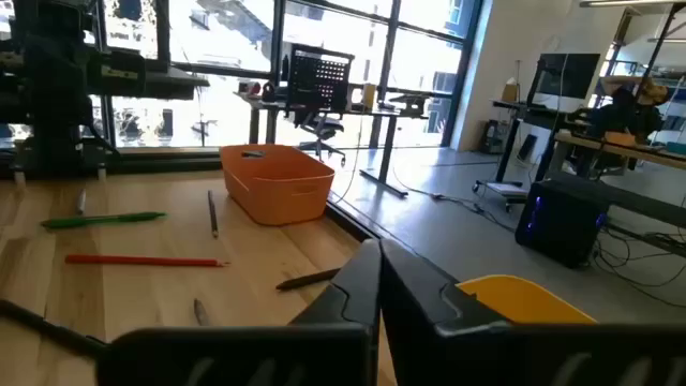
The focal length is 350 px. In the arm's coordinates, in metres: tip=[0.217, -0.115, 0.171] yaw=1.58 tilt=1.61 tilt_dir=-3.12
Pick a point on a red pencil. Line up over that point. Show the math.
Red pencil: at (79, 258)
Where the gripper would land: below the picture
Offset right in the picture ≈ -0.289 m
Offset up in the picture ≈ 0.242 m
Picture right, in the arm's axes = (cos(yaw), sin(yaw)) = (cos(1.58), sin(1.58)) = (-0.009, 1.000)
Picture up, in the arm's axes = (-sin(yaw), cos(yaw)) = (-1.000, -0.009)
Move = offset right · picture right + offset up · picture up = -0.289 · (-0.009, 1.000) + 0.242 · (-1.000, -0.009) = (-0.239, -0.291) m
Goal = tip + move = (0.217, -0.115) + (-0.239, -0.291) = (-0.022, -0.406) m
Length of the move = √((-0.239)² + (-0.291)²) = 0.377 m
Lined up before moving (within 0.02 m)? 0.377 ≥ 0.02, so no
